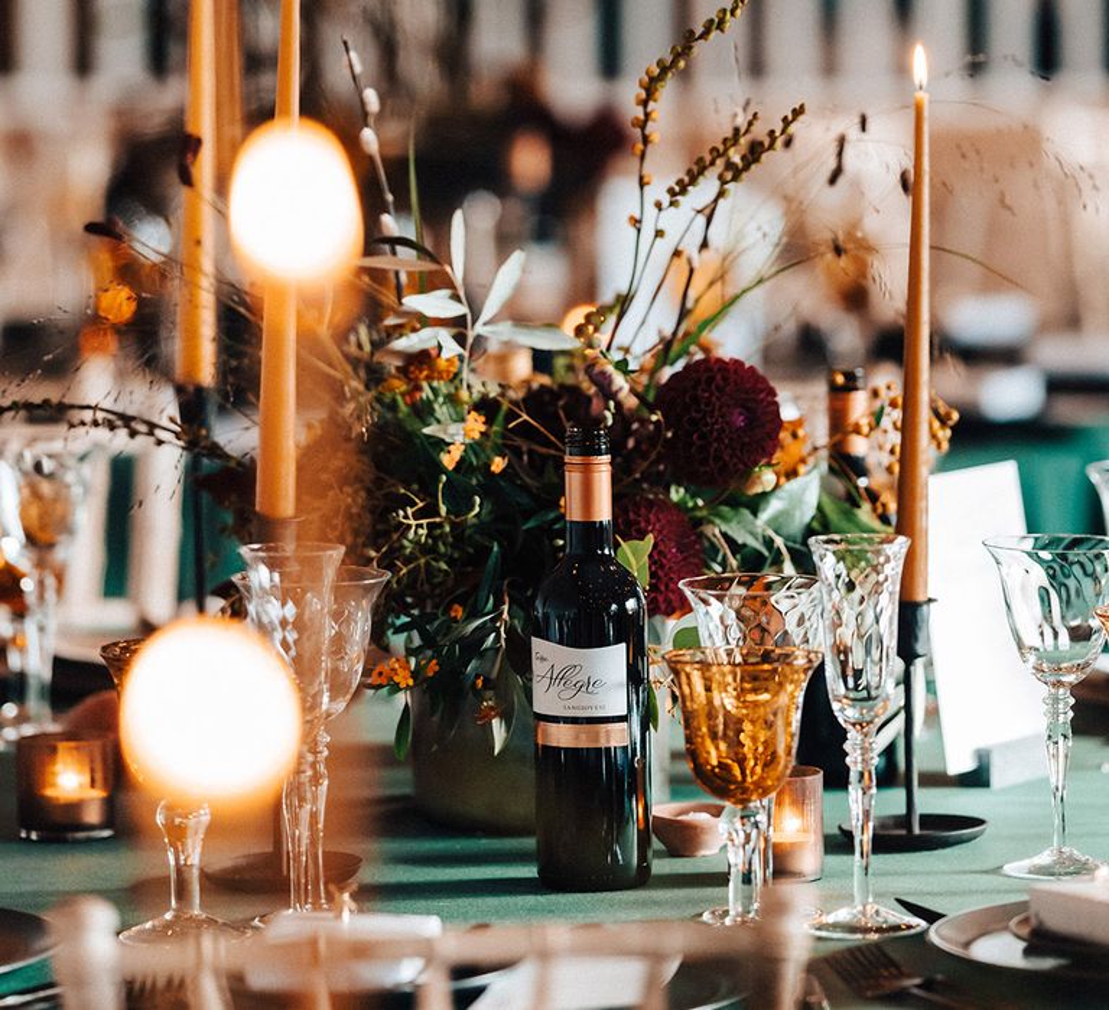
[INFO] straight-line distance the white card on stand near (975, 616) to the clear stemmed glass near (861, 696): 1.3 feet.
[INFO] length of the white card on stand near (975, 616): 0.7 feet.
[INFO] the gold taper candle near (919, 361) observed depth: 5.7 feet.
